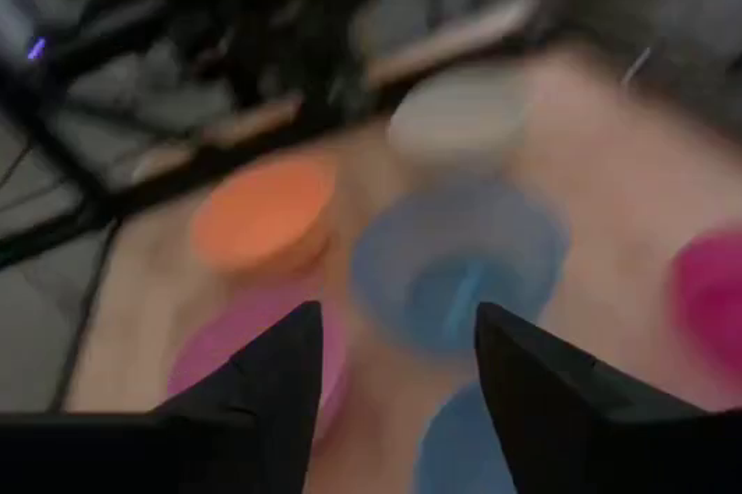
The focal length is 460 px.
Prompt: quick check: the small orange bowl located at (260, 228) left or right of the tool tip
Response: Left

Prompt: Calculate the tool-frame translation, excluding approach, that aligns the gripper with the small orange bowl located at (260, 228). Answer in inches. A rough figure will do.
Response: 5 inches left / 4 inches down

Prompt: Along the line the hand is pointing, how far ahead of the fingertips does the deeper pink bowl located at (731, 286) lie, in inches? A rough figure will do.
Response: 8 inches

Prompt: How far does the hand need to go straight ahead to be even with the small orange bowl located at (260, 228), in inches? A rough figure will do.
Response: 16 inches

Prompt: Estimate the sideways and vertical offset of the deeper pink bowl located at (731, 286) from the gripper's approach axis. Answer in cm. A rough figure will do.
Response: 26 centimeters right / 8 centimeters down

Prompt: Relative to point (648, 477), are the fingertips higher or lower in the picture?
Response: Higher

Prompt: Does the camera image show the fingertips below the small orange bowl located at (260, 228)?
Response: Yes

